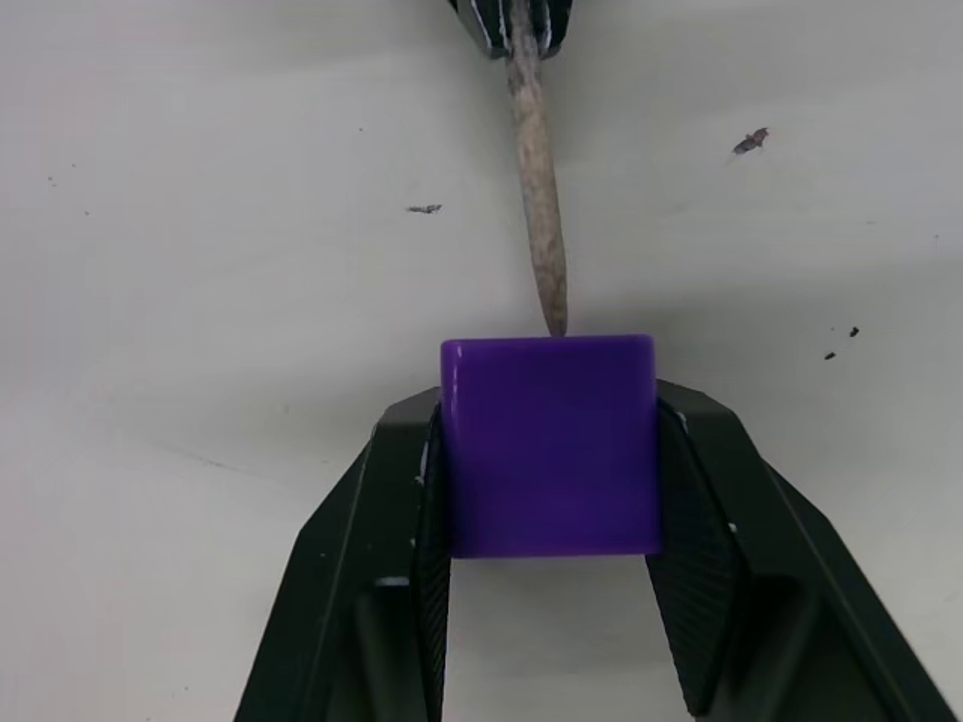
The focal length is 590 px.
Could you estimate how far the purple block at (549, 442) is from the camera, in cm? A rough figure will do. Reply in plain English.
Close to 8 cm.
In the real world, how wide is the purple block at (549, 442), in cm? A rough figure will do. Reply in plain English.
3 cm, roughly.
